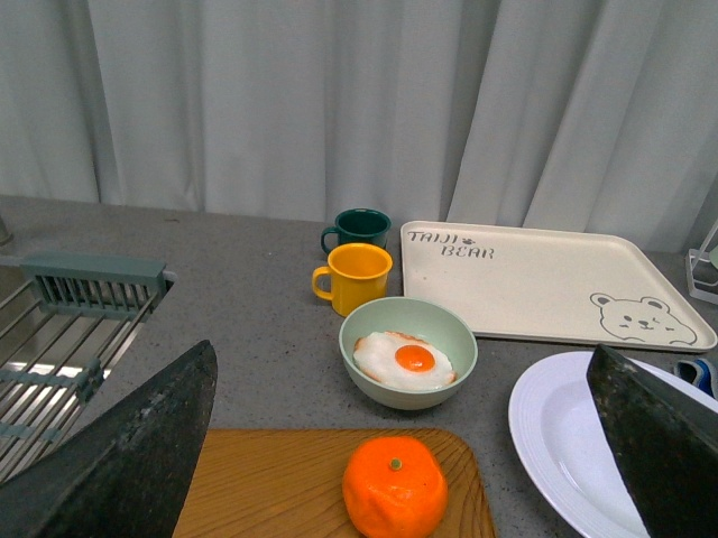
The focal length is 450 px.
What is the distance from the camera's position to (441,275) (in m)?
0.64

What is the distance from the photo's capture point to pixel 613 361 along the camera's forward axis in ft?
0.30

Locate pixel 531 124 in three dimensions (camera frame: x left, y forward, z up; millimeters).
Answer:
(-251, 646, 219)

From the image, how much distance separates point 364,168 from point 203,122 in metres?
0.26

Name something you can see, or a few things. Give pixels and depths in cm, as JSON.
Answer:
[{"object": "orange", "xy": [395, 487], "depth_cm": 29.5}, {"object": "plate", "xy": [562, 438], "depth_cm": 40.6}, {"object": "bowl", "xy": [406, 396], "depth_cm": 38.4}]

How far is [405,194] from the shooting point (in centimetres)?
71.5

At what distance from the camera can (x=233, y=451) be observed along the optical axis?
14.68 inches

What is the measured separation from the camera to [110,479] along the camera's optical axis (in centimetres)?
6.3

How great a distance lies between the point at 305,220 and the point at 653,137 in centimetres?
53.7

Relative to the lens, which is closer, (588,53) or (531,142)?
(588,53)

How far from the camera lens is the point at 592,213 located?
0.72 m

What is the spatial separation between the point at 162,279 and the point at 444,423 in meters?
0.43

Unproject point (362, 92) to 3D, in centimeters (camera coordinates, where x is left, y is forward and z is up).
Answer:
(-0.7, 64.2, 26.3)

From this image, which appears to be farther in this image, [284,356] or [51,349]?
[51,349]

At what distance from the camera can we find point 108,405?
425 mm

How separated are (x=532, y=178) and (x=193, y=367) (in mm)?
702

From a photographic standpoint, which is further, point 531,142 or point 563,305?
point 531,142

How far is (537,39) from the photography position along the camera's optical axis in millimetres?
577
